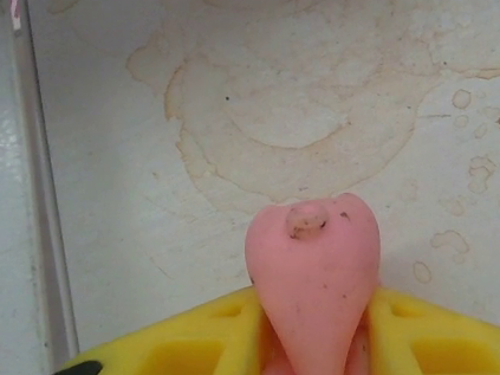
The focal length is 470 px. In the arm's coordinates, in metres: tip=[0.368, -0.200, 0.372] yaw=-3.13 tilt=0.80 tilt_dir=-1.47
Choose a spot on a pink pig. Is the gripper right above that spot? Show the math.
Pink pig: at (312, 258)
Spot straight below the gripper: (316, 311)
Gap right in the image ~ 0.000 m
Gap up in the image ~ 0.009 m
Image right, in the arm's axes = (cos(yaw), sin(yaw)) = (cos(-3.13), sin(-3.13)) = (-1.000, -0.012)
Image up, in the arm's axes = (-sin(yaw), cos(yaw)) = (0.012, -1.000)
Move = gap right * image right + gap up * image up = 0.000 * (-1.000, -0.012) + 0.009 * (0.012, -1.000) = (0.000, -0.009) m
Target = tip + move = (0.368, -0.200) + (0.000, -0.009) = (0.368, -0.209) m
Length of the move = sqrt(0.000**2 + (-0.009)**2) = 0.009 m
Lined up (within 0.02 m)? 0.009 < 0.02, so yes
